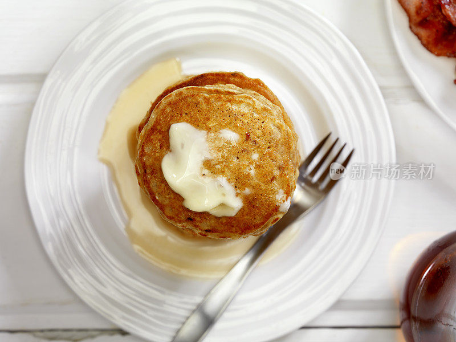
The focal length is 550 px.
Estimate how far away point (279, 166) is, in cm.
36.1
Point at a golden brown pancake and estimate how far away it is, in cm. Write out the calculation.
Location: (224, 80)
Edges: (166, 88), (281, 103)
Span in pixels = √((281 − 166)² + (103 − 88)²) = 116 px
Actual span ≈ 8.4 cm
Depth = focal length × actual span ÷ span in pixels = 550 × 8.4 ÷ 116 = 39.8 cm
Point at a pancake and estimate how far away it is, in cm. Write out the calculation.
Location: (228, 161)
Edges: (151, 109), (289, 199)
Span in pixels = √((289 − 151)² + (199 − 109)²) = 165 px
Actual span ≈ 10.9 cm
Depth = focal length × actual span ÷ span in pixels = 550 × 10.9 ÷ 165 = 36.3 cm
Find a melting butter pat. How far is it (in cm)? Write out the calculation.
Location: (194, 175)
Edges: (170, 127), (222, 215)
Span in pixels = √((222 − 170)² + (215 − 127)²) = 102 px
Actual span ≈ 6.5 cm
Depth = focal length × actual span ÷ span in pixels = 550 × 6.5 ÷ 102 = 35.0 cm
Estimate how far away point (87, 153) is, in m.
0.424
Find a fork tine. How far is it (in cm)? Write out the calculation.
Location: (335, 181)
Edges: (325, 192), (354, 149)
Span in pixels = √((354 − 325)² + (192 − 149)²) = 52 px
Actual span ≈ 4.0 cm
Depth = focal length × actual span ÷ span in pixels = 550 × 4.0 ÷ 52 = 42.3 cm
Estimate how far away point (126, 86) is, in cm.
42.8
